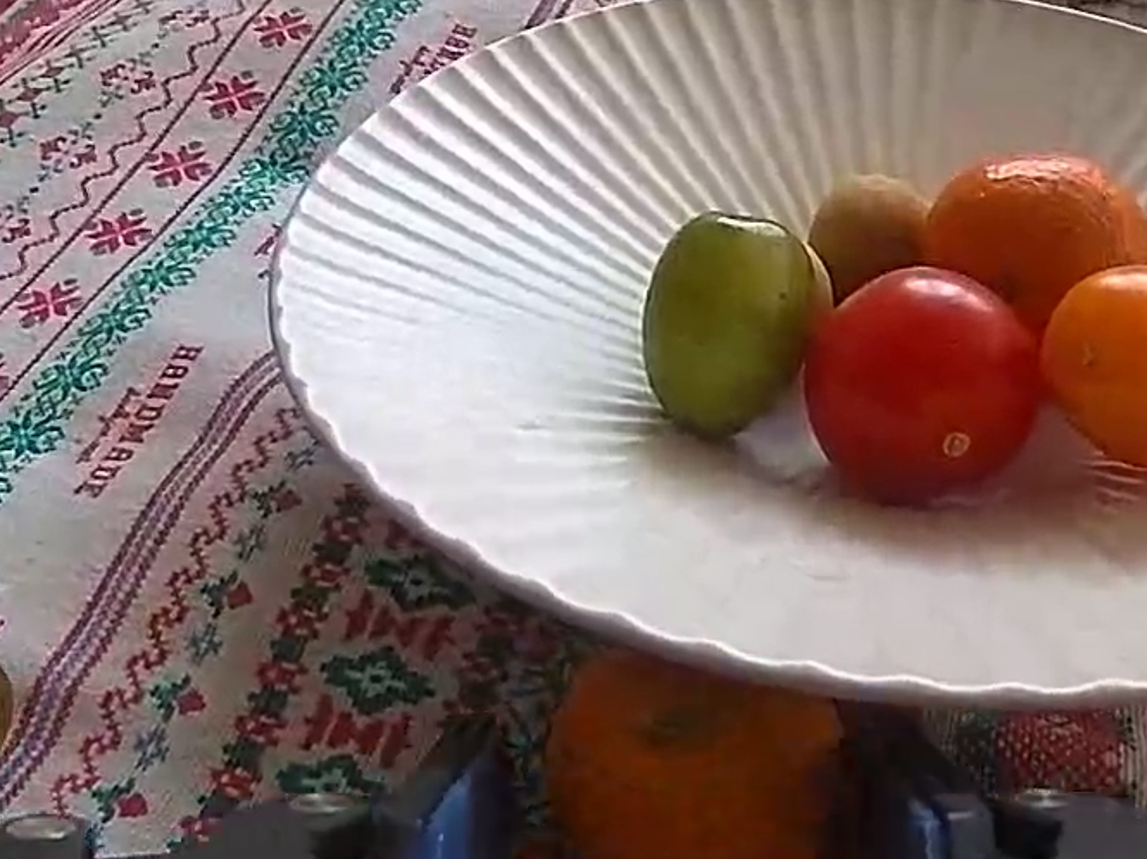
Turn this picture upside down. Is the red tomato located at (920, 380) then on the right or left of the loose orange located at (692, 801)?
left
When swapping the red tomato located at (920, 380) and the loose orange located at (692, 801), which object travels toward the right of the frame: the loose orange located at (692, 801) or the red tomato located at (920, 380)?
the loose orange
